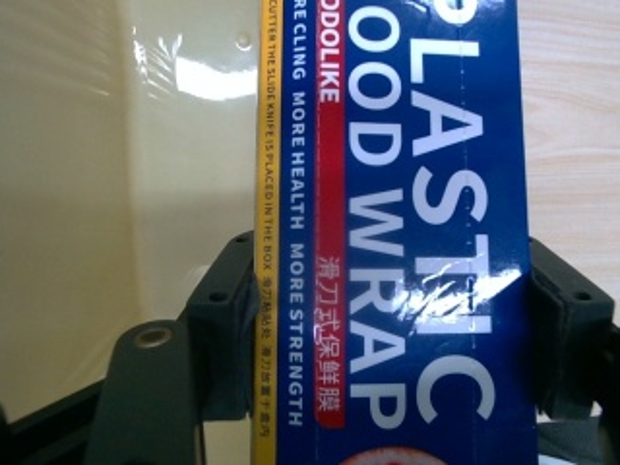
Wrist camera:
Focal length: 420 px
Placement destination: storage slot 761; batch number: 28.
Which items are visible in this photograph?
A blue food wrap box, dark gripper jaws, a glossy cream surface and a light wood-grain surface are visible.

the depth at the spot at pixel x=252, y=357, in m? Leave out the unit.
0.078

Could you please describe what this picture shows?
A blue box of plastic food wrap is positioned between the two dark jaws of a gripper, above a glossy cream surface and a light wood-grain surface.

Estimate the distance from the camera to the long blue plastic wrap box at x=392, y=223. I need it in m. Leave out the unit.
0.081

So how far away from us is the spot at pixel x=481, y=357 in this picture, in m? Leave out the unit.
0.077

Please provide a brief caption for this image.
Plastic food wrap box between gripper jaws

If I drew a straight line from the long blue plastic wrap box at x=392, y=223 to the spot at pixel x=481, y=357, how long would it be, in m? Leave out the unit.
0.030

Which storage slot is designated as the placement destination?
Storage slot 761

